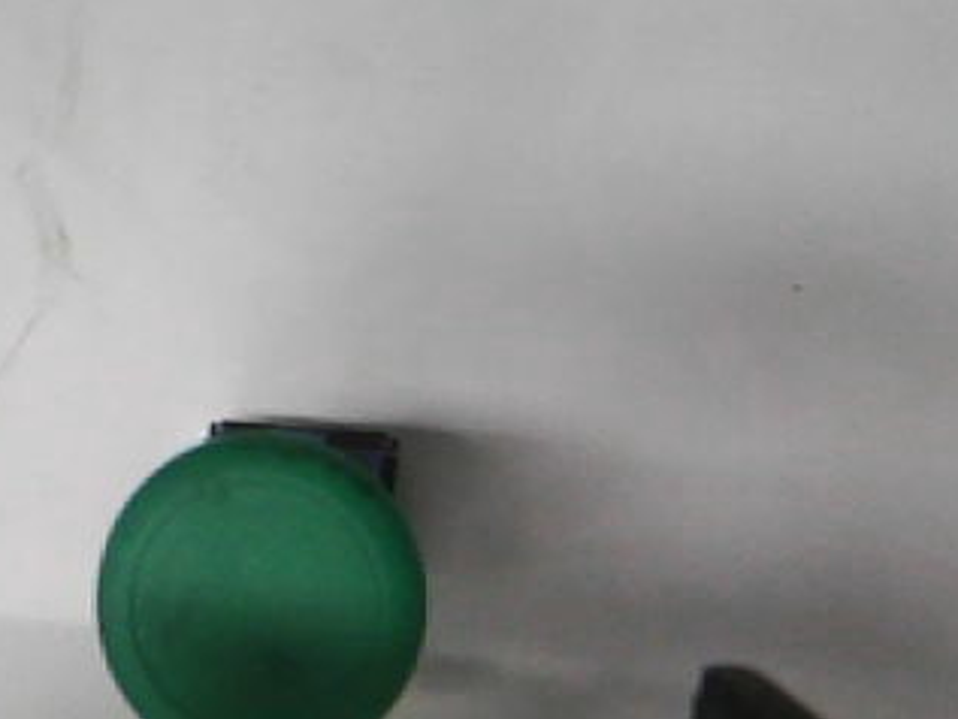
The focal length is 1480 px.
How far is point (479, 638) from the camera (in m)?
0.244
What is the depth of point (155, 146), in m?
0.249
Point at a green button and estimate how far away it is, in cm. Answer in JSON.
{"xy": [258, 596], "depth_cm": 17.1}
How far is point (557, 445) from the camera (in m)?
0.244
